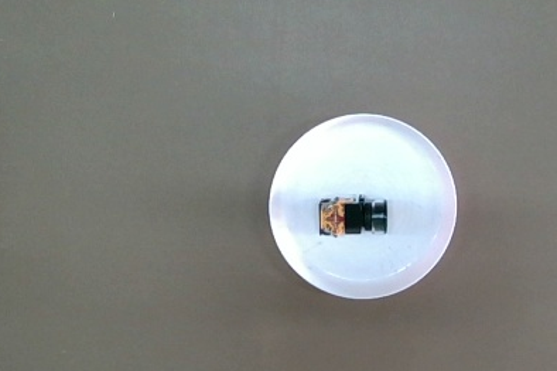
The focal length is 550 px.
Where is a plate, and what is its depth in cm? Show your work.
Pixel: (372, 155)
Edges: (269, 206), (455, 206)
Apparent size = 455 − 269 = 186 px
Actual size ≈ 18.7 cm
Depth = focal length × actual size ÷ apparent size = 550 × 18.7 ÷ 186 = 55.3 cm
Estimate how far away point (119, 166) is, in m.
0.542
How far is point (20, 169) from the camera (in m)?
0.540
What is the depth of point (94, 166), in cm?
54.1
